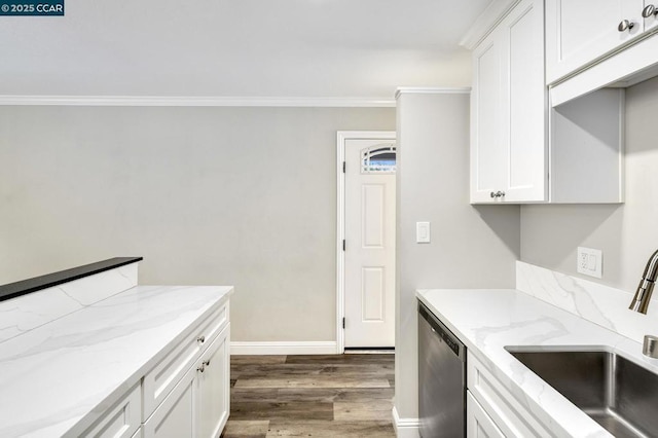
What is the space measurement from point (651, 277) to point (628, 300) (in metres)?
0.39

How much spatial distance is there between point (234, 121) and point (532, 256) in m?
2.74

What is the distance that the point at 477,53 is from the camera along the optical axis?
2119 mm

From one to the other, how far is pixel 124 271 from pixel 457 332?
6.04 ft

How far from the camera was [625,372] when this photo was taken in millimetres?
1234

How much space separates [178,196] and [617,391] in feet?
11.2

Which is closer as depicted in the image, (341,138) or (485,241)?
(485,241)

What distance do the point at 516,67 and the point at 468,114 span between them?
1.82ft

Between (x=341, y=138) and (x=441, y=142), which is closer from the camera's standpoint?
(x=441, y=142)

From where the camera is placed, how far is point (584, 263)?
1.64 metres

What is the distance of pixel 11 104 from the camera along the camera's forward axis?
3492mm

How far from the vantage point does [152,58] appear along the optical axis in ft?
8.40

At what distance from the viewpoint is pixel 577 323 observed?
1556 millimetres

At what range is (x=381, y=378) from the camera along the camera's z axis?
10.0 feet

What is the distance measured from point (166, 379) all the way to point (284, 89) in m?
2.55

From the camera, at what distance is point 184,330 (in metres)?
1.52

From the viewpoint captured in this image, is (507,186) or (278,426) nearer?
(507,186)

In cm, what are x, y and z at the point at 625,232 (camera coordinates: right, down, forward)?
(115, 5, 143)

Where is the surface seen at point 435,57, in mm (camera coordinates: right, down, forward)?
(741, -1127, 2574)

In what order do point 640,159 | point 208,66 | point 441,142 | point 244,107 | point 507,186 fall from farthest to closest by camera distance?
point 244,107 > point 208,66 > point 441,142 > point 507,186 > point 640,159

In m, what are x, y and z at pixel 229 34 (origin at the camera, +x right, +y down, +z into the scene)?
(-0.59, -1.11, 2.22)

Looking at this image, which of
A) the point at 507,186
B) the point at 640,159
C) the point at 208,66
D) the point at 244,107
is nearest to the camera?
the point at 640,159

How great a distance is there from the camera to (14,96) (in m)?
3.45
